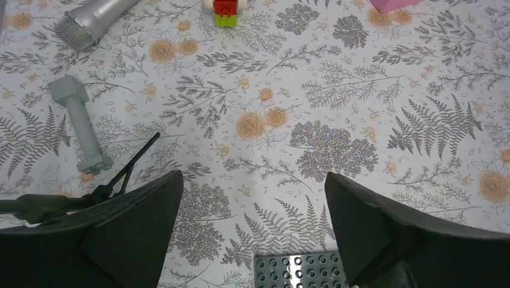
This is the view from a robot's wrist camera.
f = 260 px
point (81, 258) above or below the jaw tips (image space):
Below
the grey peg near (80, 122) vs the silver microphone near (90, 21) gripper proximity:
The grey peg
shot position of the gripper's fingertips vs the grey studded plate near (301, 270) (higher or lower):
Higher
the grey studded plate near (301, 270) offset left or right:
Right: 6 centimeters
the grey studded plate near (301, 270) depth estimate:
33 centimeters
